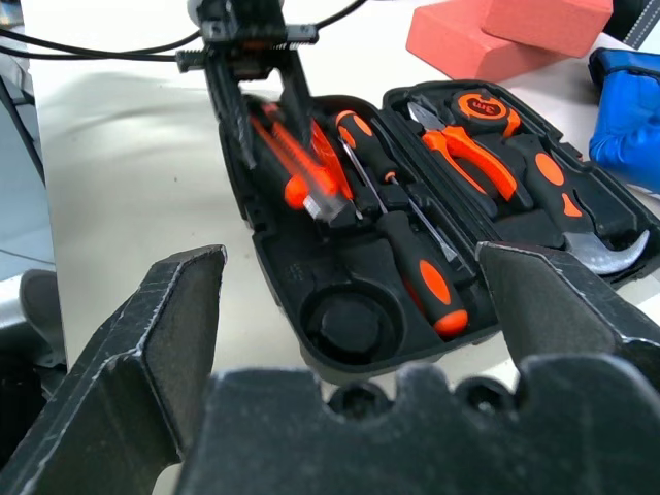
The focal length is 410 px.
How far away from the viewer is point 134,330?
0.060 metres

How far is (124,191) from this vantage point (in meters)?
0.287

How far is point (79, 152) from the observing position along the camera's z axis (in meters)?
0.310

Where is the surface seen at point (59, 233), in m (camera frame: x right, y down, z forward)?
(-0.171, -0.007, 0.259)

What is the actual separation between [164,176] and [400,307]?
196 mm

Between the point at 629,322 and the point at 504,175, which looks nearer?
the point at 629,322

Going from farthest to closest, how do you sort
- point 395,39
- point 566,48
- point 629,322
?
point 395,39 > point 566,48 > point 629,322

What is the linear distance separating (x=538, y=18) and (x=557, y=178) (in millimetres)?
197

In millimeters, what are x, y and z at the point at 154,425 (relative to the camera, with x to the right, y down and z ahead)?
(-27, 27, 62)

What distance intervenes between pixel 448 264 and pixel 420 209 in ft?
0.153

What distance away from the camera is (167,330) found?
64mm

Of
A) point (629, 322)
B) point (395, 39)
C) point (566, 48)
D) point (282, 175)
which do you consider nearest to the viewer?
point (629, 322)

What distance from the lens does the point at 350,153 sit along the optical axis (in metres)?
0.308

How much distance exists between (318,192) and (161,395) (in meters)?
0.169

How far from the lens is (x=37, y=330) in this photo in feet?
1.185

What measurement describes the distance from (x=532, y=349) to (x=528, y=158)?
0.892 ft

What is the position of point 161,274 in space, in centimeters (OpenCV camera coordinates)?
(-2.9, 0.5, 7.2)

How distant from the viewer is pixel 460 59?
0.424 m

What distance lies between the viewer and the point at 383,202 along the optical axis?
0.913 ft

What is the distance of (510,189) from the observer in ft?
0.952

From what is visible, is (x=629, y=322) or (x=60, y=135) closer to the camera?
(x=629, y=322)

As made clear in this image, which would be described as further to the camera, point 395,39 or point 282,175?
point 395,39

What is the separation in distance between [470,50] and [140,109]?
1.047 ft
